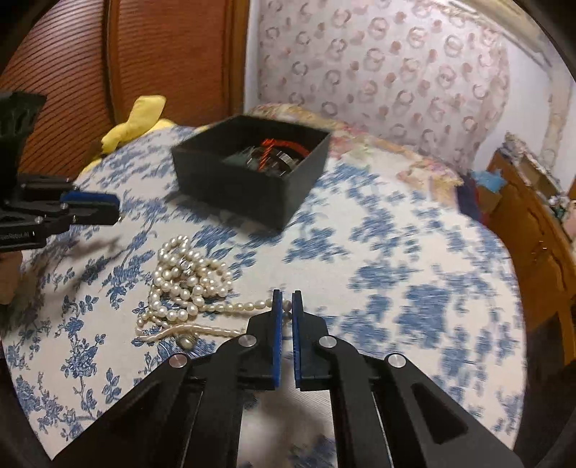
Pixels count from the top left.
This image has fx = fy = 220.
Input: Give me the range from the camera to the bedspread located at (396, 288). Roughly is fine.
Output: ~0.16 metres
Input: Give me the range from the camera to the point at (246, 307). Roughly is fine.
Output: ~0.14 metres
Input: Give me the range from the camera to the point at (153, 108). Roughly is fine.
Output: ~0.49 metres
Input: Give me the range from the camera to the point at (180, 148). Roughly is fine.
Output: ~0.19 metres
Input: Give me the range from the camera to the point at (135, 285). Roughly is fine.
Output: ~0.15 metres
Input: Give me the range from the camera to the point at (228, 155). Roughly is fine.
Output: ~0.27 metres
